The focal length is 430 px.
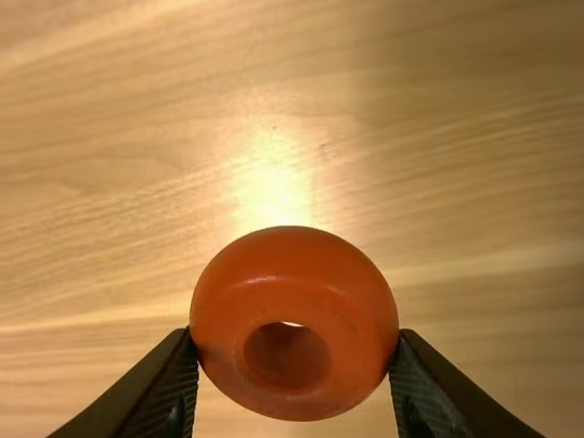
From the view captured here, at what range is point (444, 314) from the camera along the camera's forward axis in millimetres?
236

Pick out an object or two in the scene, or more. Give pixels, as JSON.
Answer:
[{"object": "glossy orange ring", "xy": [294, 268]}]

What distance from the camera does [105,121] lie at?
23.2 centimetres

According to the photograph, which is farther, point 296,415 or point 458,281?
point 458,281

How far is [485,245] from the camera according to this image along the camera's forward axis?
21.9 centimetres

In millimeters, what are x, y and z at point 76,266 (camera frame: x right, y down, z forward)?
(-139, 30, 270)

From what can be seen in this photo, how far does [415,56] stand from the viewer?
0.638ft

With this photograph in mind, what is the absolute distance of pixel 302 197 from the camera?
8.96 inches

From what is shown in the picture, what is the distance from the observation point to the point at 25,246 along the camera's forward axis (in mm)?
272

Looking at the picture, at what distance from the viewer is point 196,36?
20.8 centimetres

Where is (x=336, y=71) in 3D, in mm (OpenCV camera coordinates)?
(21, -71, 203)

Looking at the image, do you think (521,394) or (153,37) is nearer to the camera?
(153,37)

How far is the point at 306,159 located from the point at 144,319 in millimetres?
151

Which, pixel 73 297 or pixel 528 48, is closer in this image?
pixel 528 48

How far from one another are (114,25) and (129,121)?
4.9cm

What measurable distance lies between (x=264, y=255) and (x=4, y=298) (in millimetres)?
287

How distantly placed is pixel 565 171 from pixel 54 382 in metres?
0.35

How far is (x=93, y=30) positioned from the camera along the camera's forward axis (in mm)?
216
